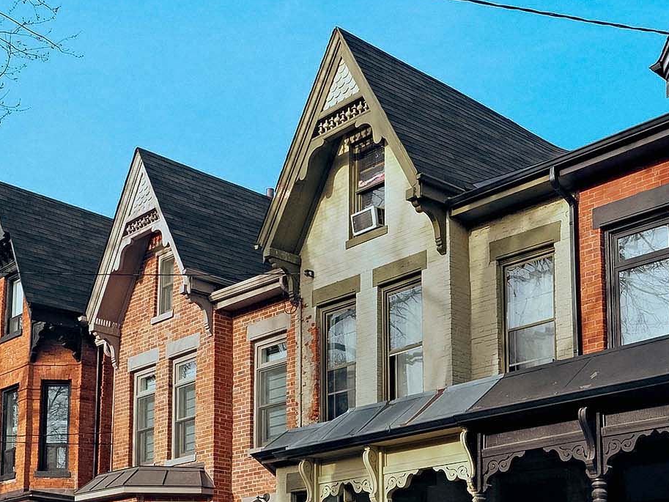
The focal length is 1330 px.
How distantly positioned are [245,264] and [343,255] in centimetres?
497

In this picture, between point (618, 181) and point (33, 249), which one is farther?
point (33, 249)

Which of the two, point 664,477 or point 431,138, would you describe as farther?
point 431,138

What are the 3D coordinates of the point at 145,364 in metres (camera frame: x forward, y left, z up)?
(28.26, 3.96, -2.39)

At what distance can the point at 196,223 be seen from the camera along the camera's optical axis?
2788cm

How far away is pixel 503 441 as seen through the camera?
16733 mm

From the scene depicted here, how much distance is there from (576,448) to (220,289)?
1174 centimetres

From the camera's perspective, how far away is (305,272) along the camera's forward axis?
77.3ft

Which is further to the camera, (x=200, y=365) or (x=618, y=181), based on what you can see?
(x=200, y=365)

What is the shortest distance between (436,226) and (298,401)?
16.0ft

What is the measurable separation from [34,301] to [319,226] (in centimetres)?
940

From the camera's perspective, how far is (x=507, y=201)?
1942 cm

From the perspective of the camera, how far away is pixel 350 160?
75.4 ft

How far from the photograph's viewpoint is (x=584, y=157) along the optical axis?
1809cm

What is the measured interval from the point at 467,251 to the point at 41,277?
14.0m

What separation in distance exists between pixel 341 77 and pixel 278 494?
282 inches

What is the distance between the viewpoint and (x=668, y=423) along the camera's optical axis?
1447 centimetres

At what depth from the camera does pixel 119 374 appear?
1146 inches

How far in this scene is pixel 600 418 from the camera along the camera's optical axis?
15324 millimetres

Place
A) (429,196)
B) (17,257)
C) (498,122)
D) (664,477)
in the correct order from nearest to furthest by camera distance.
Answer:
(664,477)
(429,196)
(498,122)
(17,257)

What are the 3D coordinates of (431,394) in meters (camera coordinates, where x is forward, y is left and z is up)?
(19.51, -1.43, -2.11)

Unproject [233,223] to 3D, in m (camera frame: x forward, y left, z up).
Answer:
(28.84, 2.16, 0.58)

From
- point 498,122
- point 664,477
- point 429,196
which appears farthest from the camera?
point 498,122
